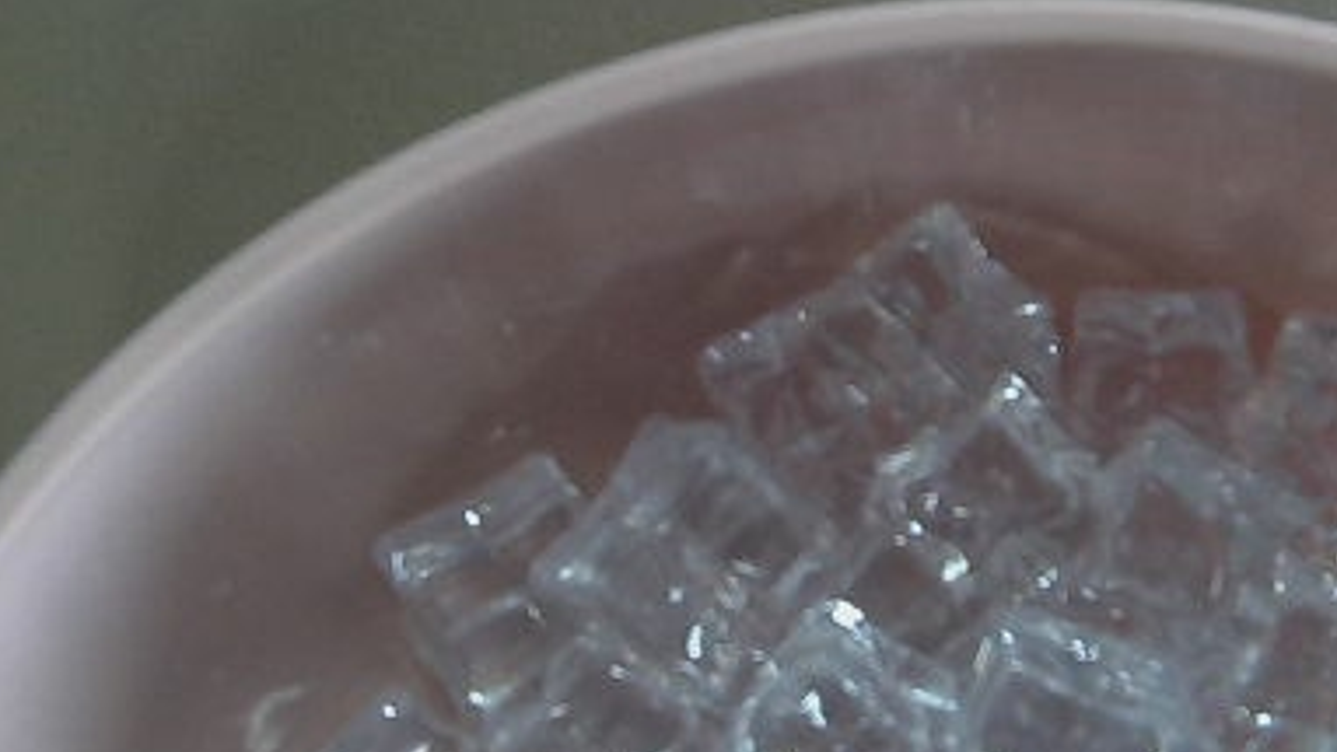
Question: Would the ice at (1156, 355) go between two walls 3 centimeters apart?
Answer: yes

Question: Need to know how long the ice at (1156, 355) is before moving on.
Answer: about 2 centimeters

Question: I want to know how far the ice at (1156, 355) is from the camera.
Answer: about 18 centimeters

